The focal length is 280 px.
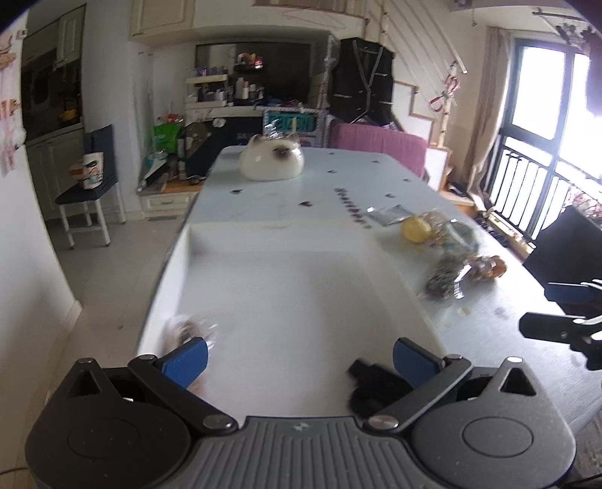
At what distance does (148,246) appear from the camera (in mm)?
1727

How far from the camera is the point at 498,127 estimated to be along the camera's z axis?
2.031m

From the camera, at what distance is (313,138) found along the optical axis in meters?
1.874

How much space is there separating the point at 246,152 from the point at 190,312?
0.512 m

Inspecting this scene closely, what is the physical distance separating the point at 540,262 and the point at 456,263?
1013 mm

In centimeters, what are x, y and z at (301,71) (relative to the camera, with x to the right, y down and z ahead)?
(0.9, -168.6, 188.7)

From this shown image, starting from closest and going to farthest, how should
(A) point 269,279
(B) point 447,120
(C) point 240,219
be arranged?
(A) point 269,279
(C) point 240,219
(B) point 447,120

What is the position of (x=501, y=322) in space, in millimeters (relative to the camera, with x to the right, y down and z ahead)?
(303, 72, 340)

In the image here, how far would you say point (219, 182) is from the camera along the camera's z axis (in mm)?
679

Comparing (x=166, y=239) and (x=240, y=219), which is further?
(x=166, y=239)

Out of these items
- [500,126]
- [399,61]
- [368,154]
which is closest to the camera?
[368,154]

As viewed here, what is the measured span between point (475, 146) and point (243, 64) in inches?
94.51

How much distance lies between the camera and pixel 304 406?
0.764 ft

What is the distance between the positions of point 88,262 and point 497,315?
2.115 metres

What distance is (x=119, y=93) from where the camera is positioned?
4.534ft

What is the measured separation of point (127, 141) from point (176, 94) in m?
0.668

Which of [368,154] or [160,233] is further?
[160,233]

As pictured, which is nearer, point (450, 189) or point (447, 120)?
point (447, 120)

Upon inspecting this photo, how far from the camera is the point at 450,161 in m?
2.547

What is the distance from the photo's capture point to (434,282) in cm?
37.5

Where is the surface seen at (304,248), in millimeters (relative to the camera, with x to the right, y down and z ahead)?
(6, -40, 436)

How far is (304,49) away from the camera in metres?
1.767

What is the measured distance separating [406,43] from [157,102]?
2098 millimetres
